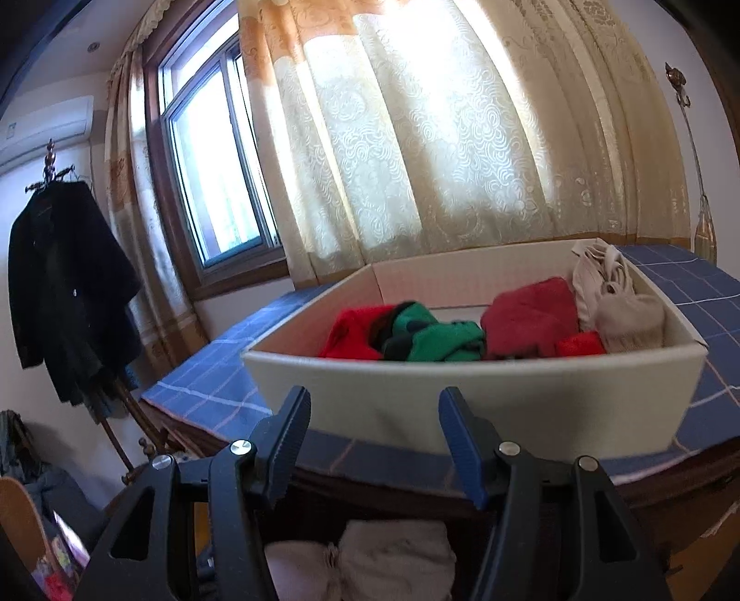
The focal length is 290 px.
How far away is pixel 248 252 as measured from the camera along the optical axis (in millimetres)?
1034

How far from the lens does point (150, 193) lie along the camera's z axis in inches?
38.94

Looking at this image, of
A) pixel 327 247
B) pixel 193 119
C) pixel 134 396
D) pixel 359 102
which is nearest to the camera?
pixel 359 102

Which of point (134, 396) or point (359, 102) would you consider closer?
point (359, 102)

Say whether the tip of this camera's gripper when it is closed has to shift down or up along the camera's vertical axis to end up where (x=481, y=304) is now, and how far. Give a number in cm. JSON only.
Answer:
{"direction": "up", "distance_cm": 5.7}

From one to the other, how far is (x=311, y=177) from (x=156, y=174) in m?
1.09

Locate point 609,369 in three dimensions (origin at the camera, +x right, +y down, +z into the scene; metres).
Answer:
(0.116, 0.025, 0.102)

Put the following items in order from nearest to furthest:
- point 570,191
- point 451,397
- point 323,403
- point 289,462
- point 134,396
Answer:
point 289,462
point 451,397
point 323,403
point 570,191
point 134,396

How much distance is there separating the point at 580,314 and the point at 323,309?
0.938ft

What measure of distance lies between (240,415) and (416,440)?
22.2 cm

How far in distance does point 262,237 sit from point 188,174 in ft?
2.16

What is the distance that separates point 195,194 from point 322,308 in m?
1.23

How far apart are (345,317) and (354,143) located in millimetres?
518

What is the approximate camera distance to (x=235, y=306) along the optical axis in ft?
3.63

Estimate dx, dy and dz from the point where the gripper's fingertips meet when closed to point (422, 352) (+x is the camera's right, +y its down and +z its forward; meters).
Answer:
(0.038, -0.010, 0.092)

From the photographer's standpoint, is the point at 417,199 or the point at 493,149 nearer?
the point at 493,149

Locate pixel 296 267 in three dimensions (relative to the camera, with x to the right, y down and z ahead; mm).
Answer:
(-233, -157, 843)

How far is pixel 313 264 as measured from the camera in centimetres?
82.3

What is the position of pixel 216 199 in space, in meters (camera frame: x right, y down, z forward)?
(-0.696, -0.530, 1.048)

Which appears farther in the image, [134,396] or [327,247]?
[134,396]

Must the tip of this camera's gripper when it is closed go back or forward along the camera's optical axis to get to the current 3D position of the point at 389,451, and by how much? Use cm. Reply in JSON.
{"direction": "forward", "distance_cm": 7.4}

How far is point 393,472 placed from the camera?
0.18 metres

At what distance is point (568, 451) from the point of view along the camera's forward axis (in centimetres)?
13.5

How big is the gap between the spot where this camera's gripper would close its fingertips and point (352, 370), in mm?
48

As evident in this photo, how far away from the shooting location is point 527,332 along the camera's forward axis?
19.2 centimetres

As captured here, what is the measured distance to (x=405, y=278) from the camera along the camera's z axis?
1.442 feet

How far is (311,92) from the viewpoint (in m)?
0.55
